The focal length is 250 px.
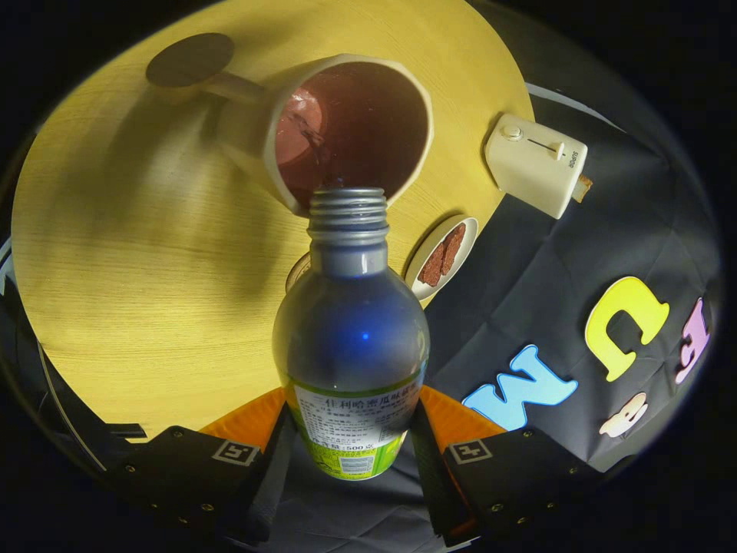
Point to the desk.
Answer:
(127, 253)

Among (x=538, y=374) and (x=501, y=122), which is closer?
(x=501, y=122)

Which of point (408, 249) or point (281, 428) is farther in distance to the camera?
point (408, 249)

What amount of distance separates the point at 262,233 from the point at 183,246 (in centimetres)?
7.4

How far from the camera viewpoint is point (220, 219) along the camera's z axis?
0.18m

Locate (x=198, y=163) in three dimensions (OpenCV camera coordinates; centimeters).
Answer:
(-12.4, -9.9, 13.7)

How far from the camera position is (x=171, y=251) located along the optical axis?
160 mm

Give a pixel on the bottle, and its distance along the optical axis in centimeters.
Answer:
[350,338], 7.5 centimeters

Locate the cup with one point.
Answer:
(350, 130)

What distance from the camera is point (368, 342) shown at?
0.08 m

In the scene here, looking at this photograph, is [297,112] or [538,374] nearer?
[297,112]

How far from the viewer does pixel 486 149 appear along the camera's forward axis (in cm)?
36.8

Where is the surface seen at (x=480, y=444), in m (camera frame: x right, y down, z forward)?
(0.044, 0.071, 0.067)

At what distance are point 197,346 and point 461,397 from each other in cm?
78.7

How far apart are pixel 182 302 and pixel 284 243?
0.398ft

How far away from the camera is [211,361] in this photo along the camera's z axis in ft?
0.81

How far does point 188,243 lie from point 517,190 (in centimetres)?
57.8

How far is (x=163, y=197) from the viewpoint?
0.13m

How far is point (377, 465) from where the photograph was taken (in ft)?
0.35

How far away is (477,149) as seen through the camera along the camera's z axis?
0.36 metres
